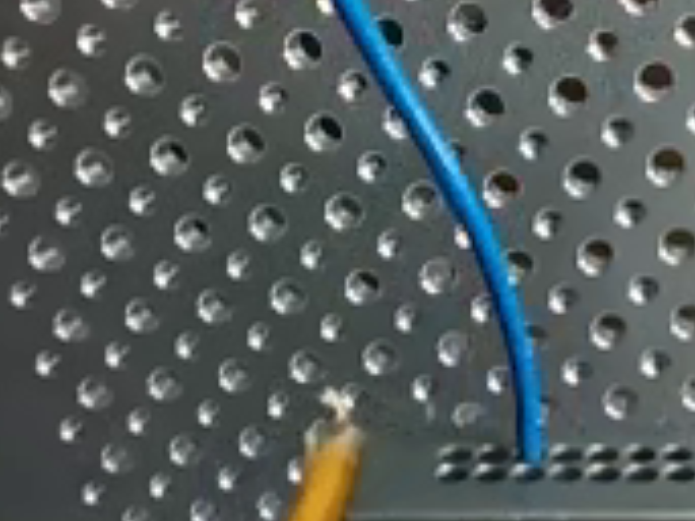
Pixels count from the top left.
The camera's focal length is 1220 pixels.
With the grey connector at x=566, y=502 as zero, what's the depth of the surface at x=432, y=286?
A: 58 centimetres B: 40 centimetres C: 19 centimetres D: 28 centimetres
C
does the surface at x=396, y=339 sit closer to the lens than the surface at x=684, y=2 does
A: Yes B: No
B
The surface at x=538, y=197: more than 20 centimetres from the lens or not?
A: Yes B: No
A
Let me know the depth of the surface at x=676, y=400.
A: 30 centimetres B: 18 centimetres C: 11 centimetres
A
